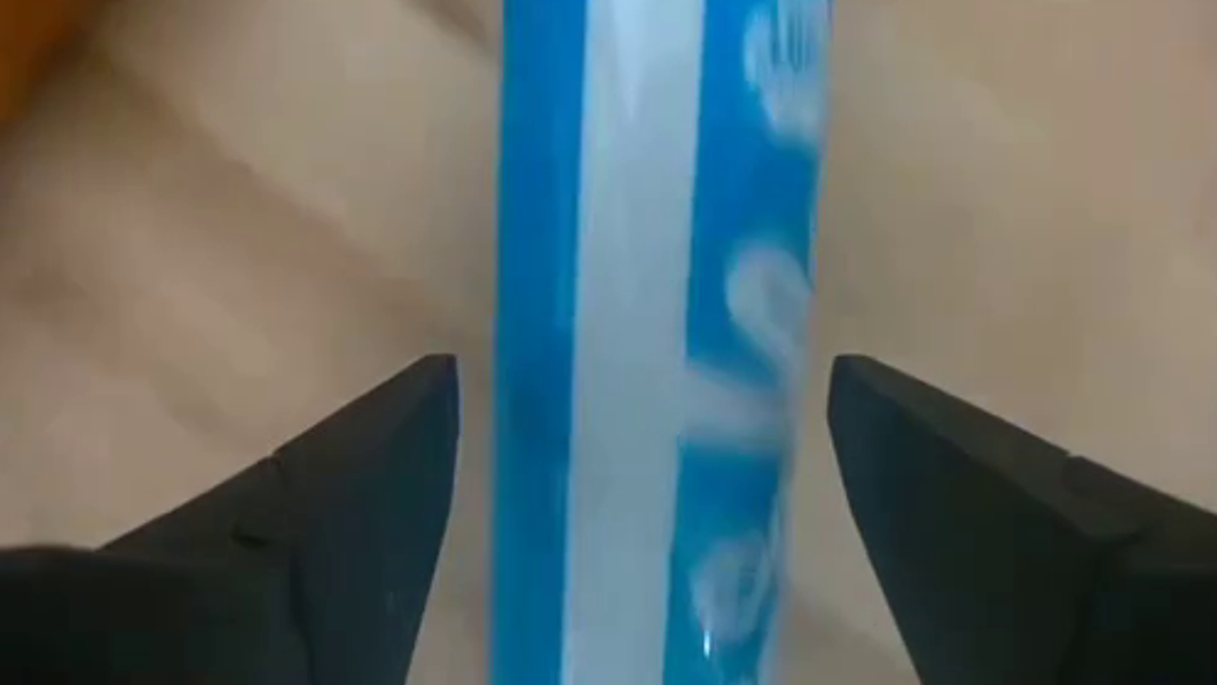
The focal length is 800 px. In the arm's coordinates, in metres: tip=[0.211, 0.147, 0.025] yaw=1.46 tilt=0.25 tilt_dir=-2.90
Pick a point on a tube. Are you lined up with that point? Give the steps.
Tube: pixel (653, 249)
Where the gripper would land: (651, 385)
Error right in the image ≈ 0.000 m
Error up in the image ≈ 0.020 m
Image right, in the arm's axes = (cos(yaw), sin(yaw)) = (cos(1.46), sin(1.46)) = (0.111, 0.994)
Image up, in the arm's axes = (-sin(yaw), cos(yaw)) = (-0.994, 0.111)
Move = error right × image right + error up × image up = 0.000 × (0.111, 0.994) + 0.020 × (-0.994, 0.111) = (-0.020, 0.002) m
Target = tip + move = (0.211, 0.147) + (-0.020, 0.002) = (0.191, 0.149) m
Distance to move = √((-0.020)² + 0.002²) = 0.02010 m
Lined up (within 0.02 m)? 0.02010 ≥ 0.02, so no
